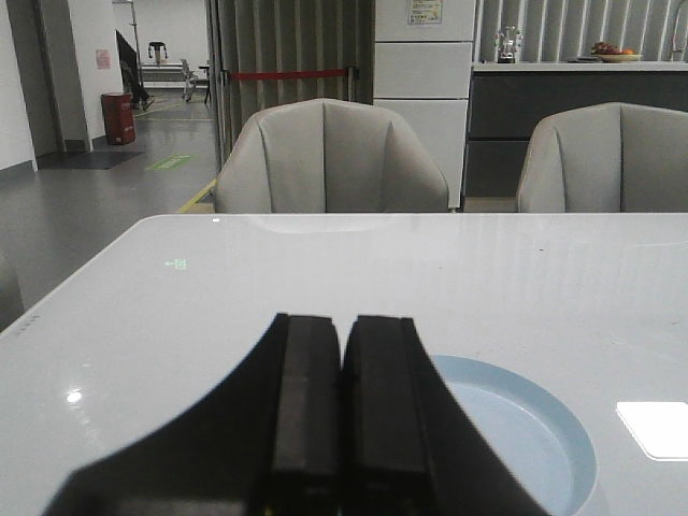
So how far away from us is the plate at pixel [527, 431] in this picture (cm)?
around 38.9 centimetres
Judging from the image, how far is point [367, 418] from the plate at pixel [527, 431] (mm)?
around 356 millimetres
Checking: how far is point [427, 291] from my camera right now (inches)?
around 24.1 inches
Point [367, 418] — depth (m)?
around 0.080 metres
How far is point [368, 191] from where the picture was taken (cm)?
around 114.7 centimetres
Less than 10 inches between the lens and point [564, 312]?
nope
